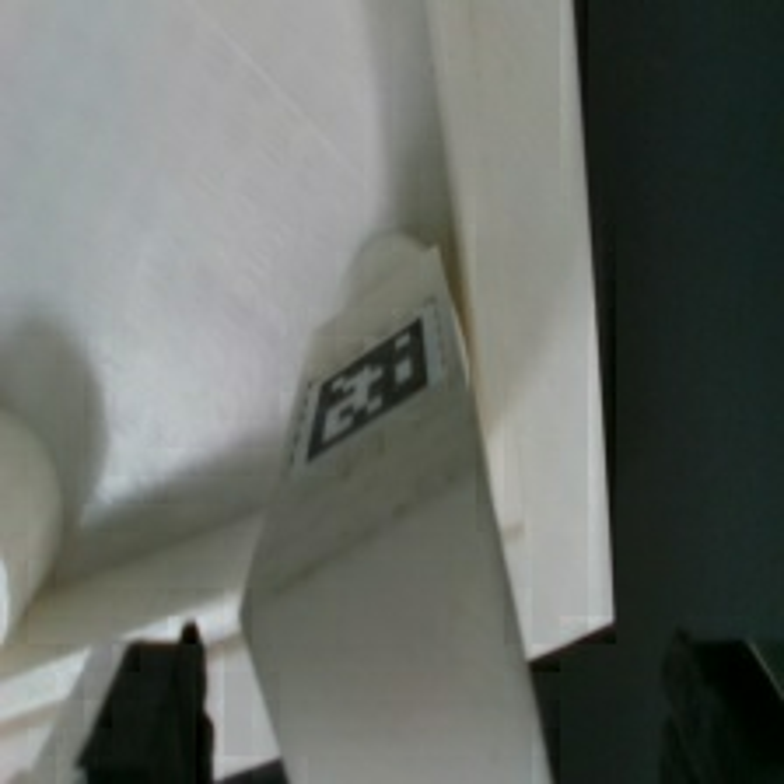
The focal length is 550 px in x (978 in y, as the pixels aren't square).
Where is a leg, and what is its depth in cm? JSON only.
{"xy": [379, 561], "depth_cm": 6.4}
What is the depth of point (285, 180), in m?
0.14
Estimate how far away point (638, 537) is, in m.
0.17
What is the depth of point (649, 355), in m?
0.15
